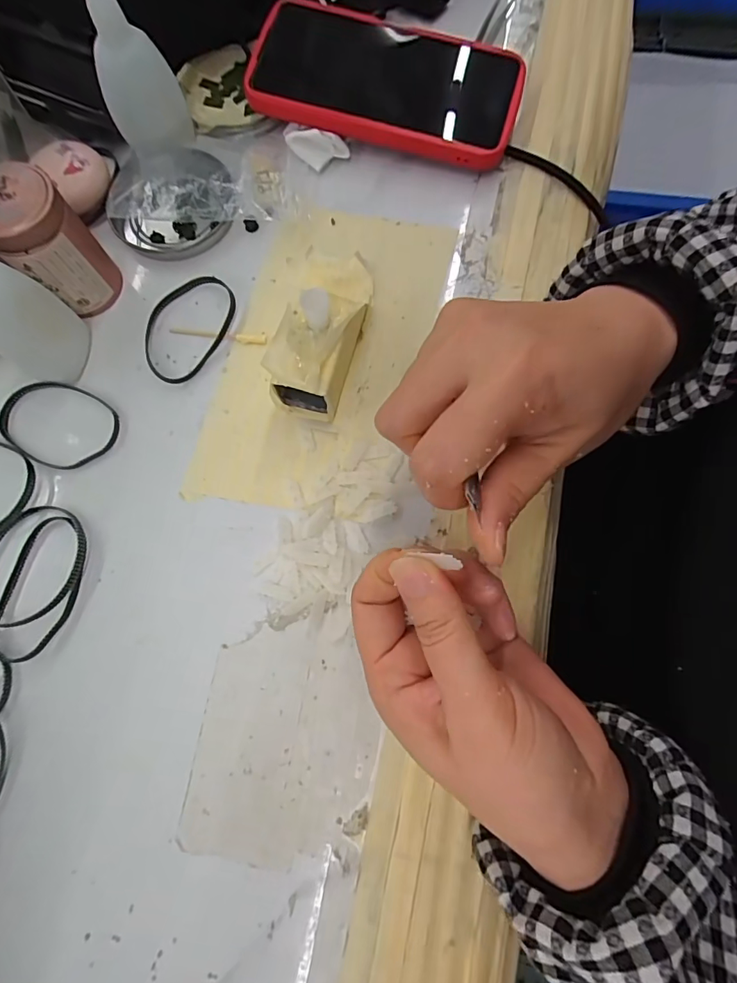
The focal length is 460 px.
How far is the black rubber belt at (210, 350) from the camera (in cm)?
27.6
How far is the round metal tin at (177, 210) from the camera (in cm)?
28.8
